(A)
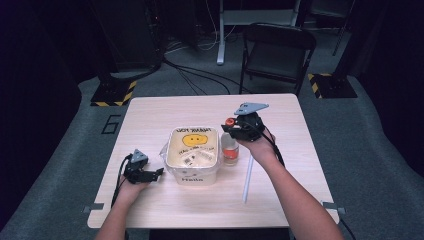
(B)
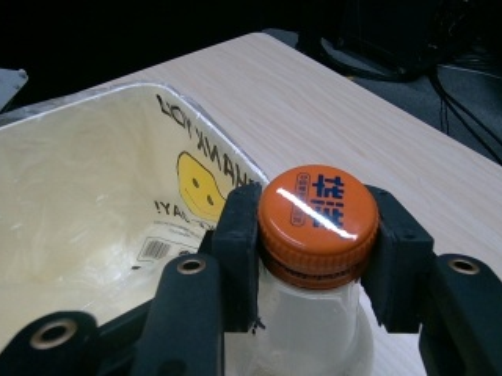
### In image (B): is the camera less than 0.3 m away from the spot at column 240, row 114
no

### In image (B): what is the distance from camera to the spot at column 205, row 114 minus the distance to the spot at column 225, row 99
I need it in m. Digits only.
-0.255

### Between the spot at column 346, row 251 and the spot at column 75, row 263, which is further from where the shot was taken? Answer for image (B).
spot at column 75, row 263

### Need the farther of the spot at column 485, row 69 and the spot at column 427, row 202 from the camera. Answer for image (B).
spot at column 485, row 69

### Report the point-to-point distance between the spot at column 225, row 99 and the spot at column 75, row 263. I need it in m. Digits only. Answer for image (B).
0.284

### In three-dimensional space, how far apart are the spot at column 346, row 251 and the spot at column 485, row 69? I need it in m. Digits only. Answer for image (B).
2.067

